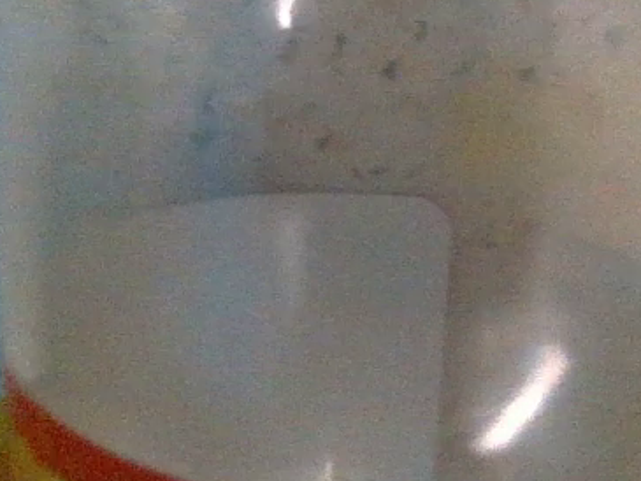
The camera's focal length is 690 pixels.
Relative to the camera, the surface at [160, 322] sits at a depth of 3.5 inches.
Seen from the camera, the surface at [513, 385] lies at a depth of 3.5 inches.
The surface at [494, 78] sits 3.2 inches from the camera.
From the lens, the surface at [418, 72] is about 3.2 inches away.
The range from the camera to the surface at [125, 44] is 3.2 inches.
